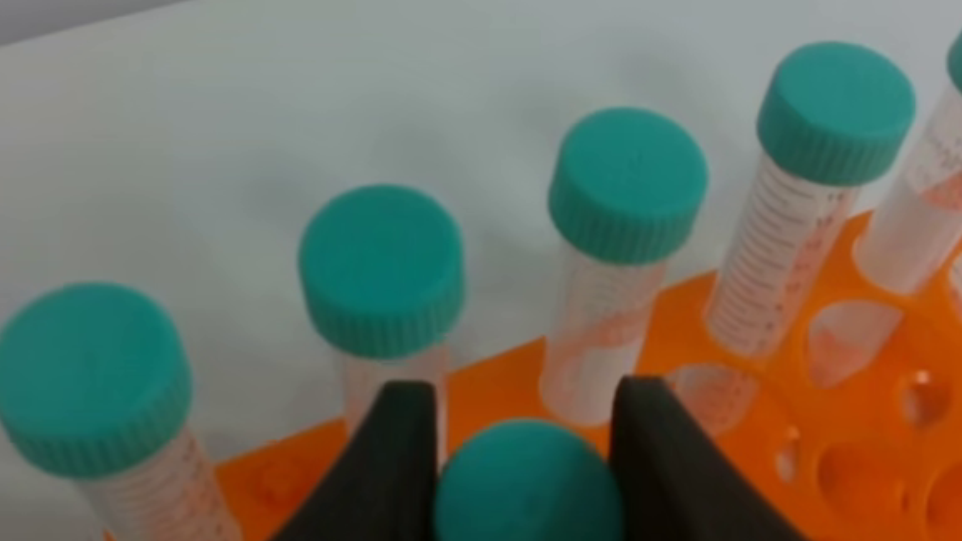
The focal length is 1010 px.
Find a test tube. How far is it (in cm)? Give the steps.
Position in the image: (528, 513)
Endpoints: (435, 511), (619, 511)
Size in pixels = 619 − 435 = 184 px
True size ≈ 1.9 cm
Depth = focal length × true size / size in pixels = 1010 × 1.9 / 184 = 10.4 cm
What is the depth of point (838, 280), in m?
0.20
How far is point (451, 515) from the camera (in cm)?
10.4
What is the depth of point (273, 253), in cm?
26.9
